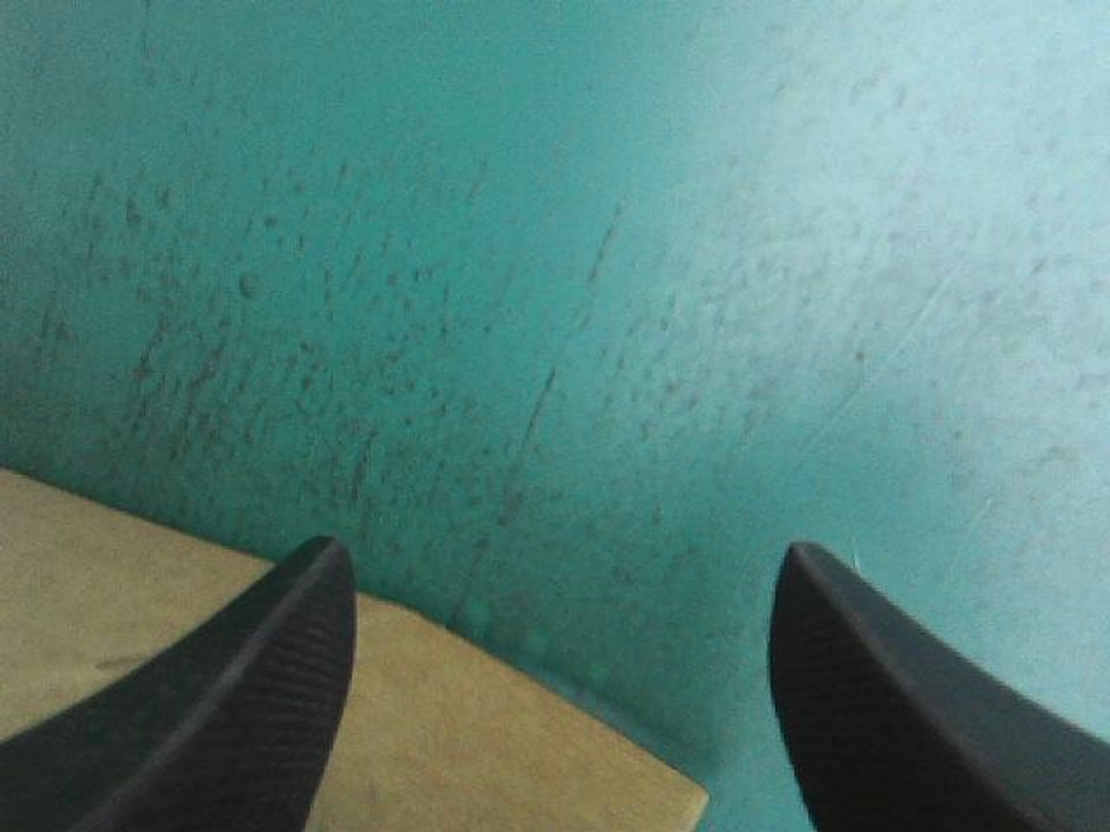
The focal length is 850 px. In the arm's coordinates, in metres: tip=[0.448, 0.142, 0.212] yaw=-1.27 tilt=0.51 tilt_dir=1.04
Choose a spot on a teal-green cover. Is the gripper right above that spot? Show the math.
Teal-green cover: pixel (568, 304)
Where the gripper would land: (718, 495)
Offset right in the image ≈ -0.047 m
Offset up in the image ≈ 0.055 m
Image right, in the arm's axes = (cos(yaw), sin(yaw)) = (cos(-1.27), sin(-1.27)) = (0.296, -0.955)
Image up, in the arm's axes = (-sin(yaw), cos(yaw)) = (0.955, 0.296)
Move = offset right * image right + offset up * image up = -0.047 * (0.296, -0.955) + 0.055 * (0.955, 0.296) = (0.039, 0.061) m
Target = tip + move = (0.448, 0.142) + (0.039, 0.061) = (0.487, 0.203) m
Length of the move = sqrt(0.039^2 + 0.061^2) = 0.072 m
Lined up (within 0.02 m)? 0.072 >= 0.02, so no
